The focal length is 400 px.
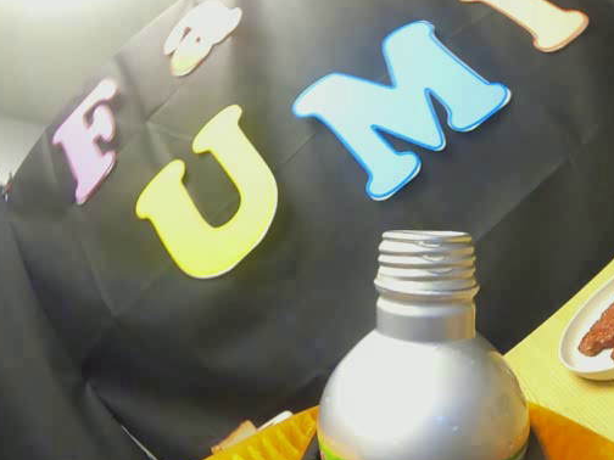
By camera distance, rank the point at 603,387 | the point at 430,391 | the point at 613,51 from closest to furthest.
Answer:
the point at 430,391, the point at 603,387, the point at 613,51

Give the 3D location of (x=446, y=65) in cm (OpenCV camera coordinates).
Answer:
(23.6, -35.7, 65.1)

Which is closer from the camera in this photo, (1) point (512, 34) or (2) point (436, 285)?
(2) point (436, 285)

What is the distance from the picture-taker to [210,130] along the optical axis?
780mm

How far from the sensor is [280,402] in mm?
650

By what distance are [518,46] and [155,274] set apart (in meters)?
0.869

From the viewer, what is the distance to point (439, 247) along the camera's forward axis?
94mm

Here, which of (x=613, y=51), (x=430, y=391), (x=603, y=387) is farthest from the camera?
(x=613, y=51)

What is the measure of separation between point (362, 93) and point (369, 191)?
0.713 ft

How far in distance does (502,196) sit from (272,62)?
0.552 meters

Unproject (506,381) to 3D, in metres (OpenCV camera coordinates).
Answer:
(0.051, 0.048, 0.091)

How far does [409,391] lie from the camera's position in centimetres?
8.8

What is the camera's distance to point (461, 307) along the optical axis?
0.094 m

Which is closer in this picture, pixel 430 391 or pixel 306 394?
pixel 430 391

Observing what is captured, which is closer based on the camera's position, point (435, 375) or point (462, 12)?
point (435, 375)

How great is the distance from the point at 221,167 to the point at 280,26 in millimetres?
389

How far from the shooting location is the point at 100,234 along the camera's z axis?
83.8 centimetres

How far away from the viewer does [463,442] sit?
78mm

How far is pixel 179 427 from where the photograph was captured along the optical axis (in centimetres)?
70.8

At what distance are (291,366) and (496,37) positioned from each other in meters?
0.802

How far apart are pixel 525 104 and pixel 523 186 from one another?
0.182m

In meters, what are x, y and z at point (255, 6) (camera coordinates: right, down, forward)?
(-0.171, -0.614, 0.832)

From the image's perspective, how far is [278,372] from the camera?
0.657 metres
